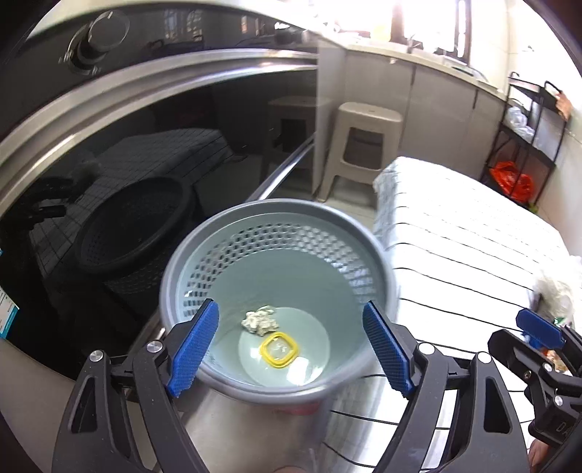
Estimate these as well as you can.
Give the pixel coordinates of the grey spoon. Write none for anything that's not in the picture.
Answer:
none
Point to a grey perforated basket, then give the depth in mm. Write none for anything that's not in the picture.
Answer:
(276, 207), 324 mm
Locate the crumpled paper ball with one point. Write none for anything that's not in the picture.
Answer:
(259, 320)
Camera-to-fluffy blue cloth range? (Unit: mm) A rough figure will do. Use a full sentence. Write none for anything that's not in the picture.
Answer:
none
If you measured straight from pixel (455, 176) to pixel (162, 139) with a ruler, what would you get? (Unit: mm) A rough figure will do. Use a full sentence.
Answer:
Measured in 3D, the distance from pixel (455, 176) to pixel (162, 139) is 939 mm.
